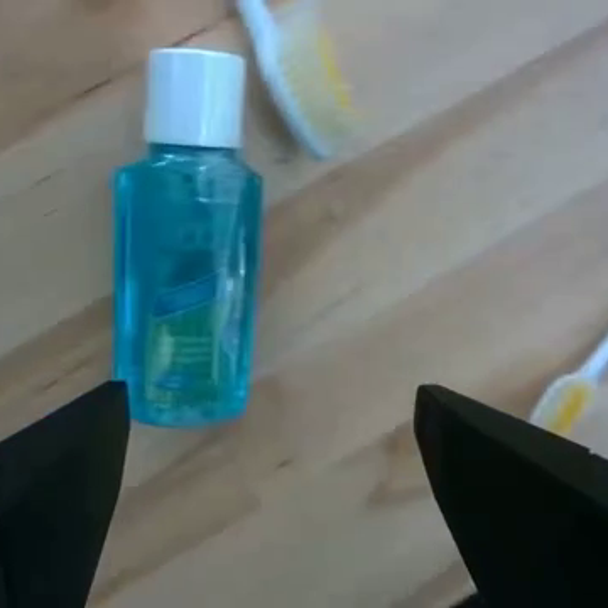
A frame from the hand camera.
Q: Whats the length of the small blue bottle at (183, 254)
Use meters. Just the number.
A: 0.089
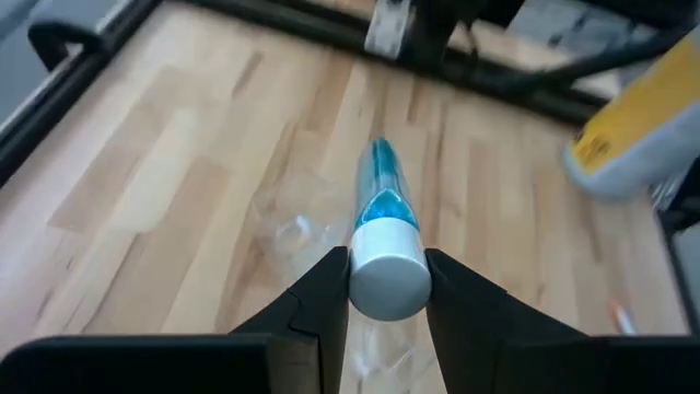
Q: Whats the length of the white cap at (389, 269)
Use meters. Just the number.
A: 0.028
